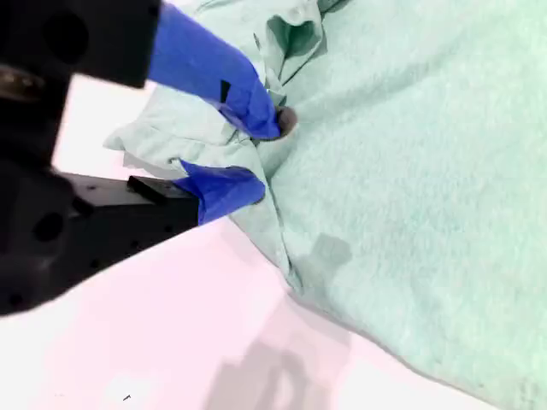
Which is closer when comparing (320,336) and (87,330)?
(320,336)

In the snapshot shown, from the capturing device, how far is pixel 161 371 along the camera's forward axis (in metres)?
0.170

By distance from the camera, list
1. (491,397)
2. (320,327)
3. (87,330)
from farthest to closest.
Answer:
(87,330) → (320,327) → (491,397)

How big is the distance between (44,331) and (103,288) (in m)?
0.053

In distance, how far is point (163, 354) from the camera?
174mm

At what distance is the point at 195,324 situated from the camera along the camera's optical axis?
0.561 feet

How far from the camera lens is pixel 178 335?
6.86 inches

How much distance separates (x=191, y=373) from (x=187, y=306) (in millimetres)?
31

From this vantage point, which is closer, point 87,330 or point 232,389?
point 232,389

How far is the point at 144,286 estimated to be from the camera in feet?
0.648

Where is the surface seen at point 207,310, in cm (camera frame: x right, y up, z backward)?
(-3.9, -5.7, -17.0)

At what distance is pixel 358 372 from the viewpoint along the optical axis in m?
0.126

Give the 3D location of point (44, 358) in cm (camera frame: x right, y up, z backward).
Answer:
(-14.3, -10.2, -21.8)

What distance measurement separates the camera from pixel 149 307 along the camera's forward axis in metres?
0.190

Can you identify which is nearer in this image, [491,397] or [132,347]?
[491,397]

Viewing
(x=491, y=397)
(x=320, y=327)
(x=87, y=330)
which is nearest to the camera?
(x=491, y=397)

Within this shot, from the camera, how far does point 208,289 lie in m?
0.174

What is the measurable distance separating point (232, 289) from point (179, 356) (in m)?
0.041

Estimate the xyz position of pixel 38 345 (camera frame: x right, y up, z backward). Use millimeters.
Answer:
(-151, -97, -225)

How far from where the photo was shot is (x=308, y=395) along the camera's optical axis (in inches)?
5.17

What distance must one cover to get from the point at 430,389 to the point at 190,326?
10.7 centimetres

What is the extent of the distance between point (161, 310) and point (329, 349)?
0.094m
